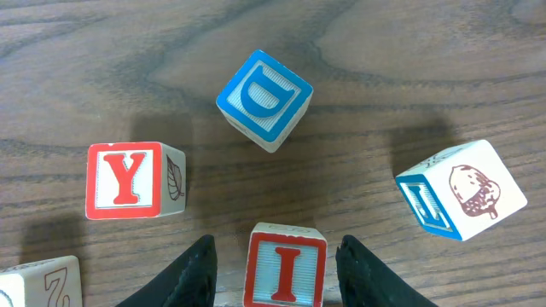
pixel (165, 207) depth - 0.112 m
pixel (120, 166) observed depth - 0.109 m
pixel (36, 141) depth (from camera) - 0.142 m
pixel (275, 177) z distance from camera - 0.139 m
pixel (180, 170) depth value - 0.131 m
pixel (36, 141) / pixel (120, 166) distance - 0.071 m
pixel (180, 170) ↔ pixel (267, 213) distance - 0.046 m
